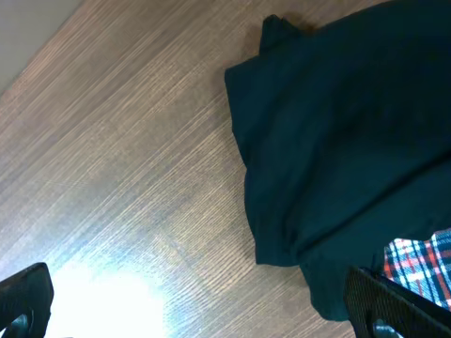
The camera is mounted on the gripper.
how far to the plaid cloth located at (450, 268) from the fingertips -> ~269 mm
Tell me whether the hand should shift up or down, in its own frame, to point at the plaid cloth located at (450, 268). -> Down
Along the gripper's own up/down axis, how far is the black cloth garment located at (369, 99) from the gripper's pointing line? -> Up 21 mm
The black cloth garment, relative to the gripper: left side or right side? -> Right
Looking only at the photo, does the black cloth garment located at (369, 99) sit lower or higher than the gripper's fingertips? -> Higher
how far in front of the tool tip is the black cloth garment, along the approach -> ~173 mm
